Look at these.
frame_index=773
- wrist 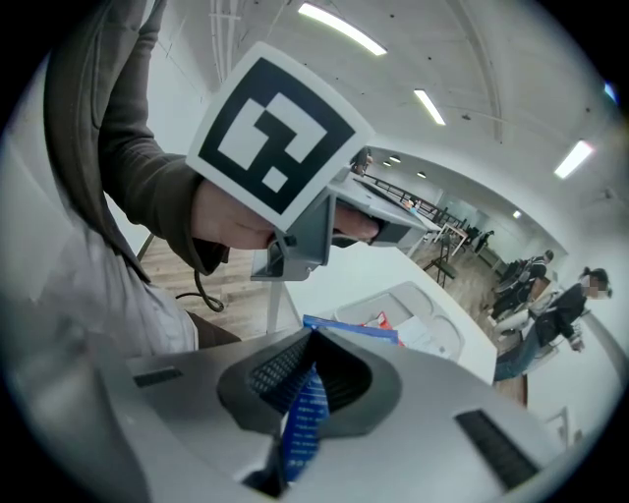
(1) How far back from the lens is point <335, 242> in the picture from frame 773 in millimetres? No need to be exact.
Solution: 170 millimeters
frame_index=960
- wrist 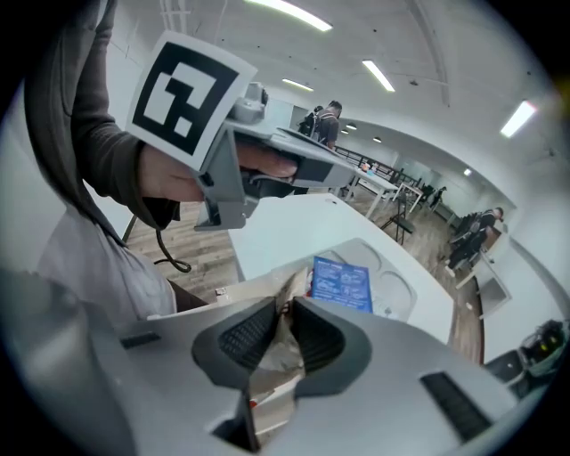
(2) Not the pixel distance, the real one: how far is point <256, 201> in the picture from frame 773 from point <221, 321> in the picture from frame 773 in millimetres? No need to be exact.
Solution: 1147 millimeters
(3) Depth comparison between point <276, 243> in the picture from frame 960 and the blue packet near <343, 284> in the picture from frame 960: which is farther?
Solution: point <276, 243> in the picture from frame 960
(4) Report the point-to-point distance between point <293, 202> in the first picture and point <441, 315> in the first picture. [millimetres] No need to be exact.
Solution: 368 millimeters
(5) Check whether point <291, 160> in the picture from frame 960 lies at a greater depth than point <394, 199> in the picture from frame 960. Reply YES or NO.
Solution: NO
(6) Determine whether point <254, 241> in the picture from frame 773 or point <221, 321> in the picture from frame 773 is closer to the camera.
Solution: point <254, 241> in the picture from frame 773
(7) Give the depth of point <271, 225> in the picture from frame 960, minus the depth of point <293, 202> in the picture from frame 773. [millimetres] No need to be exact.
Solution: 340 millimeters
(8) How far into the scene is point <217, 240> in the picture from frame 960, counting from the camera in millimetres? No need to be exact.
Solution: 1329 millimeters
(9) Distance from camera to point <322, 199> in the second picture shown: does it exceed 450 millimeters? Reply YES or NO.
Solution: YES
